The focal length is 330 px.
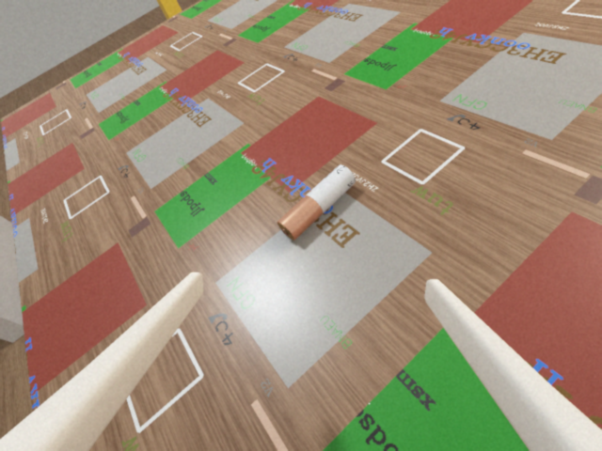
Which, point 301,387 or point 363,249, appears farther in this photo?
point 363,249

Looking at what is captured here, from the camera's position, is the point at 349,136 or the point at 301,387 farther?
the point at 349,136

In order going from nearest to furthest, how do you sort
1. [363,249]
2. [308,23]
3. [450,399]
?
[450,399]
[363,249]
[308,23]

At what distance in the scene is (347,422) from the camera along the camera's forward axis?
163 millimetres

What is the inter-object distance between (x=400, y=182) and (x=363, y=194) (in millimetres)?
28

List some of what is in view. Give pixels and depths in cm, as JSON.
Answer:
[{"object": "battery", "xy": [316, 202], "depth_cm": 23.3}]

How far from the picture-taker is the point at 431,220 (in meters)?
0.217

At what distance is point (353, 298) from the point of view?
0.658 ft

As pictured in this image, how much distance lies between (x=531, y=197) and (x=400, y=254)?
0.089 m

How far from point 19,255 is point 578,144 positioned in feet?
1.577

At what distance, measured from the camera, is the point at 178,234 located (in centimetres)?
27.7

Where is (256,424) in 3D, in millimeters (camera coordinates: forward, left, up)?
(174, 24, -105)

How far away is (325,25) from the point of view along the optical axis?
433mm

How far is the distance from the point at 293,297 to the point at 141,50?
0.582 m

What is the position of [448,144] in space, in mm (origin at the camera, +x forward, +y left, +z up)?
(252, -113, 62)

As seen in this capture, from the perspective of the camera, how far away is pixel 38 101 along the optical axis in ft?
1.879

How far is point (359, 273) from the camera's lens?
0.209 metres

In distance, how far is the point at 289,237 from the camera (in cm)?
23.9
